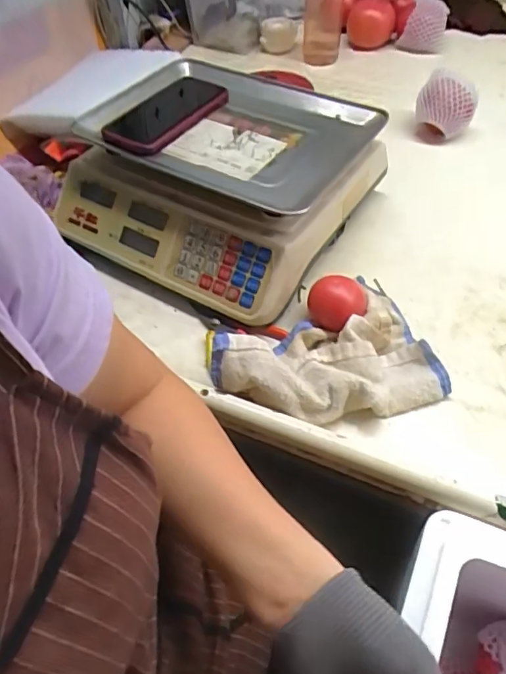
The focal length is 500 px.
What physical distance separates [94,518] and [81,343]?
0.097 m

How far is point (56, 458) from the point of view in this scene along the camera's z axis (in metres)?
0.225

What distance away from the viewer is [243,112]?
0.699 metres

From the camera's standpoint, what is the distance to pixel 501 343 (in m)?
0.540

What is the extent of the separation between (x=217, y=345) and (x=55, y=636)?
12.20 inches

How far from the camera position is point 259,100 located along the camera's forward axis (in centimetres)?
69.0

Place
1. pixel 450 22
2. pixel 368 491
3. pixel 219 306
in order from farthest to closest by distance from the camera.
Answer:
pixel 450 22 > pixel 219 306 > pixel 368 491

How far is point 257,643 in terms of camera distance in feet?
1.621

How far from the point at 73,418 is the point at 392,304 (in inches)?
16.65

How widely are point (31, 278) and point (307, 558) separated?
230 mm

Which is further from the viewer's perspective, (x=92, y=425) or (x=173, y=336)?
(x=173, y=336)

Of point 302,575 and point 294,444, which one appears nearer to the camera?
point 302,575

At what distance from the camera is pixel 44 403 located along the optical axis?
0.731 feet

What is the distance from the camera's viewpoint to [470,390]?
1.666 ft

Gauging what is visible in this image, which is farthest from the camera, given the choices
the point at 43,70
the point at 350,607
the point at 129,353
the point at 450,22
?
the point at 450,22

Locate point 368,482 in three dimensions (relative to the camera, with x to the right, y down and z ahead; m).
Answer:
(0.104, 0.131, 0.454)

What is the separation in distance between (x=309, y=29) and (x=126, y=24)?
0.499m

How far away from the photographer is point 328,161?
1.895ft

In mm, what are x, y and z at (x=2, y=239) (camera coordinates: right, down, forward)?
(-113, -44, 228)

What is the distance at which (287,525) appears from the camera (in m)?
0.335

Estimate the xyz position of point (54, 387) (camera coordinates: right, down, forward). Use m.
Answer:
(-0.089, 0.023, 0.225)

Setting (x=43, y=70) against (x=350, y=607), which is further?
(x=43, y=70)

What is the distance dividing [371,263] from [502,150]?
35.1cm
